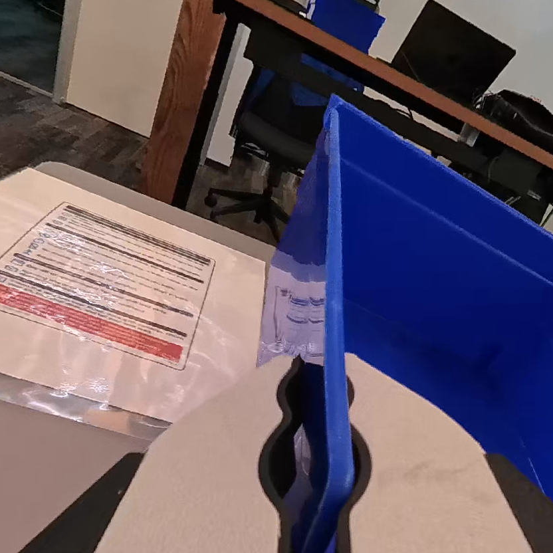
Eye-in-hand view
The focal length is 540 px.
Distance of pixel 452,308 from the lens? 0.36 m
Please report the distance between the lens and pixel 328,88. 1.60 m
Which is further into the scene, pixel 419,36 or pixel 418,259? pixel 419,36
Based on this photo, what's the distance between pixel 328,88 and pixel 418,259? 1.34 m
Distance of pixel 486,6 from the lens? 4.30 m
Not the pixel distance, the real one: how far is pixel 419,36 from pixel 452,308? 1.61 m
Looking at this photo, what's the depth of pixel 103,340? 0.32 m
